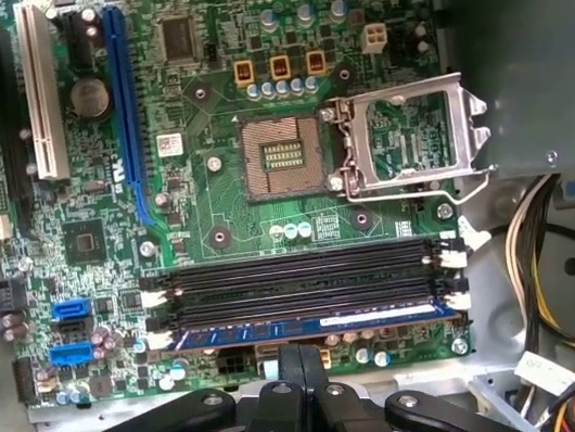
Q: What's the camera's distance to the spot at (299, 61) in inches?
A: 8.8 inches
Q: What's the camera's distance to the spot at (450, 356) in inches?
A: 9.1 inches
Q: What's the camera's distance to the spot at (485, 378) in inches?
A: 9.3 inches
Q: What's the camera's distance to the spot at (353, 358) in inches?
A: 9.0 inches
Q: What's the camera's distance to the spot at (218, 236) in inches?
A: 8.9 inches
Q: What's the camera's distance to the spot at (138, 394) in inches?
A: 8.9 inches
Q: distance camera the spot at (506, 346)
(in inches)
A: 9.5 inches
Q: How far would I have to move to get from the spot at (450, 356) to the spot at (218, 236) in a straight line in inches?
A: 5.5 inches
